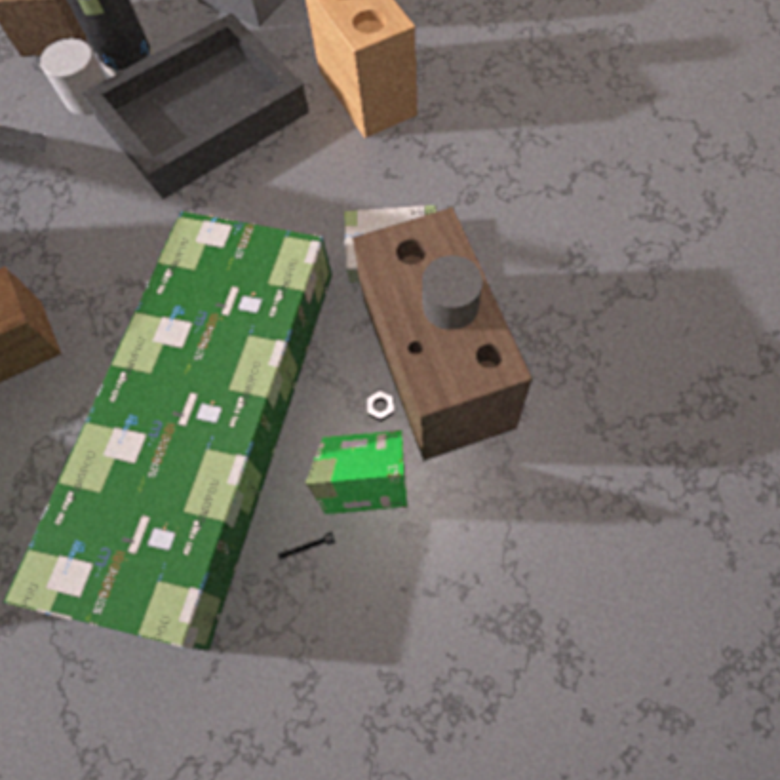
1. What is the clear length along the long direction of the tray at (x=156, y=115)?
~3.7 in.
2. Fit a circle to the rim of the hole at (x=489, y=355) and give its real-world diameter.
~0.5 in.
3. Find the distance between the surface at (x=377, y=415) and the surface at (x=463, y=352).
~2.9 in.
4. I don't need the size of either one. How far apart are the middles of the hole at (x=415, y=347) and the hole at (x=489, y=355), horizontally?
~1.3 in.
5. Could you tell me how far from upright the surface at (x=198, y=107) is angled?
~90 degrees.
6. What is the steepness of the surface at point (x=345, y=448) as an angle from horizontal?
~55 degrees.
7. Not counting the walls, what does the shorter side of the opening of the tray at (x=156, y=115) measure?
~2.6 in.
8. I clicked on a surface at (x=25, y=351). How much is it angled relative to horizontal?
~90 degrees.
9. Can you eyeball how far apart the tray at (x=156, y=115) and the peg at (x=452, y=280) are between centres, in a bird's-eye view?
~9.5 in.
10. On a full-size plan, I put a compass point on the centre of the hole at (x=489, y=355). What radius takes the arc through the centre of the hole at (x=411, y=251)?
~2.6 in.
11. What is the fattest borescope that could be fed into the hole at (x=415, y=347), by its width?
~0.3 in.
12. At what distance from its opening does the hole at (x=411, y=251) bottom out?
~0.6 in.
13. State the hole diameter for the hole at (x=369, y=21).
~0.8 in.
